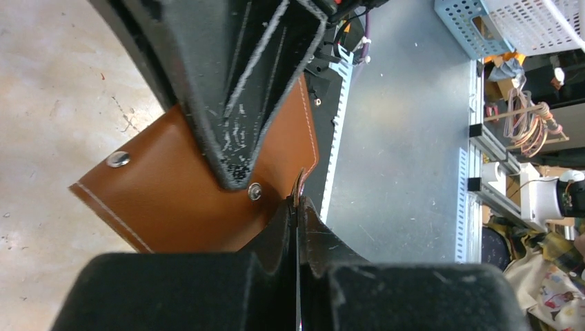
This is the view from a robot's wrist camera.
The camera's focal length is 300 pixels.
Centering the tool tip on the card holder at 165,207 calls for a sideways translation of forty-nine millimetres to the left.
